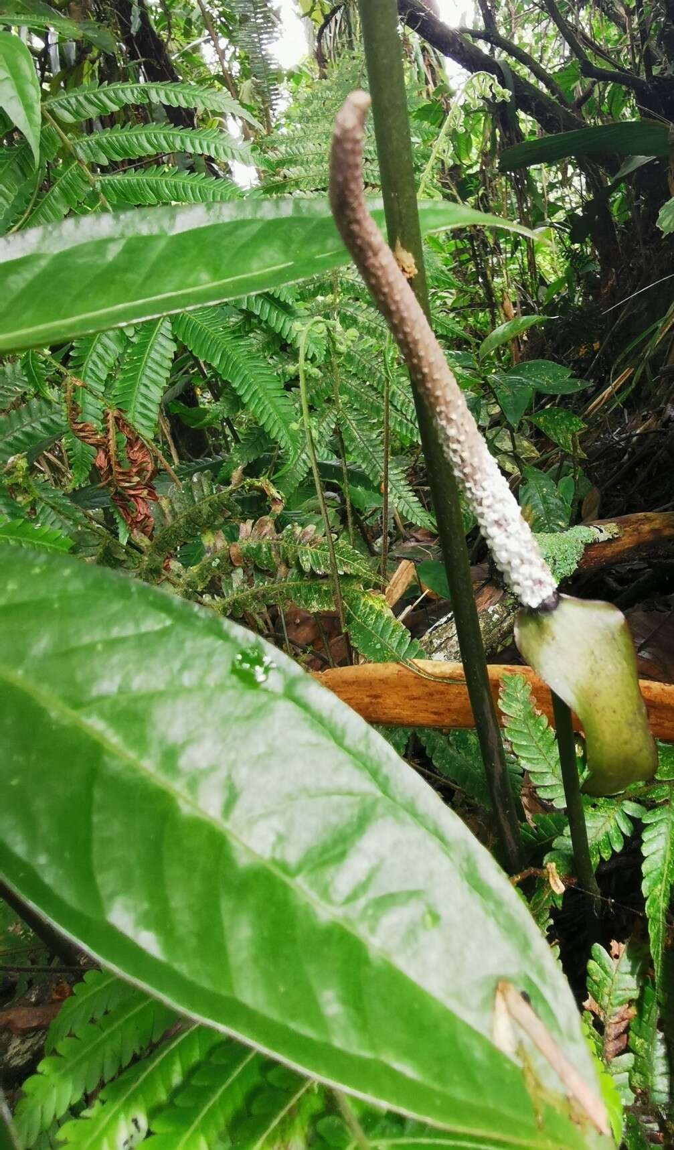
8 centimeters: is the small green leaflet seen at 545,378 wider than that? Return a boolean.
False

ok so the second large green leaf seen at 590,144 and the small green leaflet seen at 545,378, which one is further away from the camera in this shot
The second large green leaf

